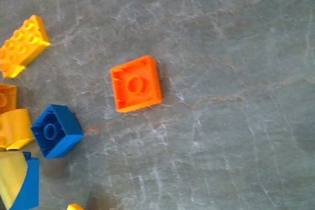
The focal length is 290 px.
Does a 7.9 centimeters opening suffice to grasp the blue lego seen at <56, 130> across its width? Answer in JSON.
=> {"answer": true}
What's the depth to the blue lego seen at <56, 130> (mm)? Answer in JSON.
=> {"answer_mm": 228}
